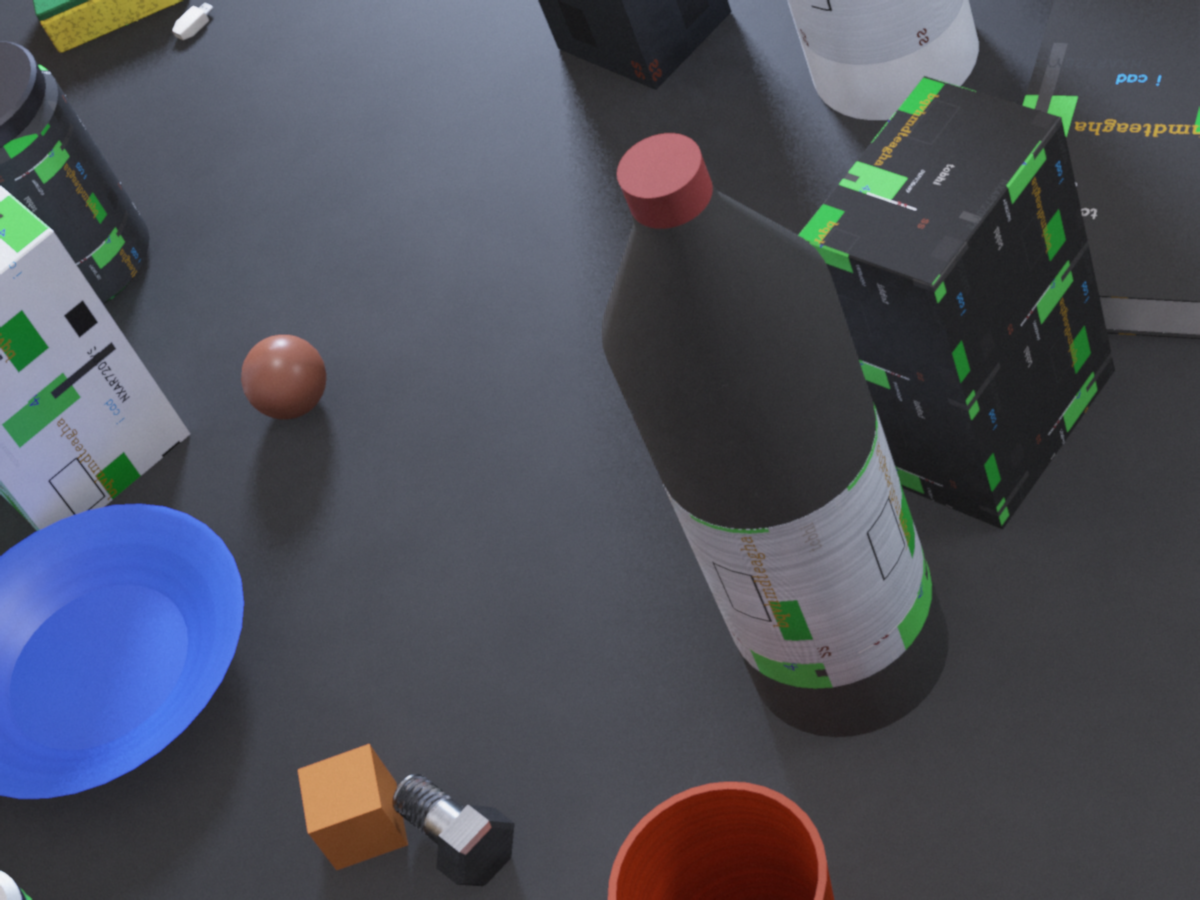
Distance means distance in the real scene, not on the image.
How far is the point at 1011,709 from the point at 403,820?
0.890ft

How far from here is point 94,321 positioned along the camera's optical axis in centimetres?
121.8

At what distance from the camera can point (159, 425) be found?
1278 mm

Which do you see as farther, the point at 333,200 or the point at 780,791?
the point at 333,200

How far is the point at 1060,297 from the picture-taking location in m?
1.078

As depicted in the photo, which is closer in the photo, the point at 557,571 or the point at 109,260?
the point at 557,571

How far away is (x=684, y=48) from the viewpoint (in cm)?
135.3

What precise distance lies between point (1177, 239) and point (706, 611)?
275mm

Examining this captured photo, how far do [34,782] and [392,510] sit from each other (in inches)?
8.35

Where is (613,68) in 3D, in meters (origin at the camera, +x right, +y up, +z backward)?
(0.007, 0.207, -1.365)

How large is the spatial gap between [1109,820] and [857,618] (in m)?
0.131

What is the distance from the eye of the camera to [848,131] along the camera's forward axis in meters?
1.291

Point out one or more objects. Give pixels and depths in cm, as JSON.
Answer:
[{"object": "plate", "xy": [109, 643], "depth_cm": 121.9}, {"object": "block", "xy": [351, 807], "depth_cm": 108.2}]

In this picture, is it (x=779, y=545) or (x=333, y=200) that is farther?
(x=333, y=200)

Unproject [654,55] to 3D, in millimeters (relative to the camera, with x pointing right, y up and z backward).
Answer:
(29, 210, -1337)

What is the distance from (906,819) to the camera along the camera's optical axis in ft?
3.410

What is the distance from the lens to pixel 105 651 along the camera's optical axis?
1.217 m

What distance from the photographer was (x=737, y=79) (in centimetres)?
133.8
